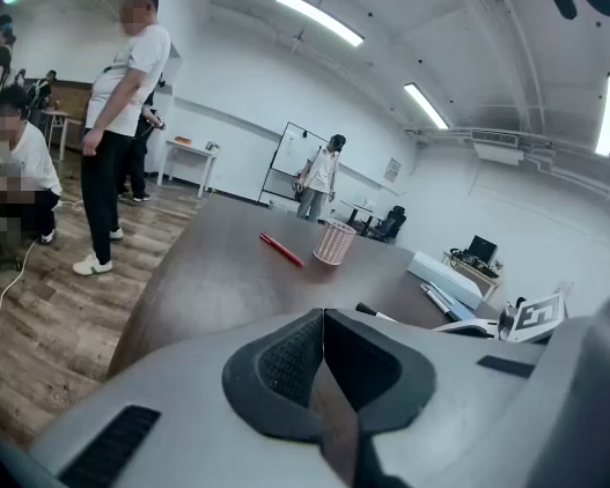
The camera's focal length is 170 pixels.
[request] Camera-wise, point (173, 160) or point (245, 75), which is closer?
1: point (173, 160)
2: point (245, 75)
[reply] 2
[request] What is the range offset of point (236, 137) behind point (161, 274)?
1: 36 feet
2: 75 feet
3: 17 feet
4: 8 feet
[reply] 4
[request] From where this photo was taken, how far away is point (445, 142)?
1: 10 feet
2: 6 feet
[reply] 1
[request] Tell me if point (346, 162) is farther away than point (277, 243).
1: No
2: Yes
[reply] 2
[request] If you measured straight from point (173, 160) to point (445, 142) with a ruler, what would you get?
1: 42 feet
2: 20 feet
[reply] 2
